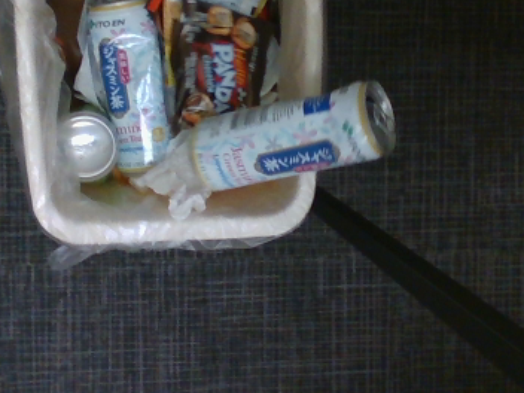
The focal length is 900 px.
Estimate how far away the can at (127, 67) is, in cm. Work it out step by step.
Physical size ≈ 13.8 cm
Edges: (120, 3), (140, 170)
Apparent size = √((140 − 120)² + (170 − 3)²) = 168 px
Distance from the camera = focal length × physical size ÷ apparent size = 900 × 13.8 ÷ 168 = 73.9 cm
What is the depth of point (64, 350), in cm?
109.8
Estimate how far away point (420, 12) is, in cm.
112.5
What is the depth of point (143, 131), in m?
0.739
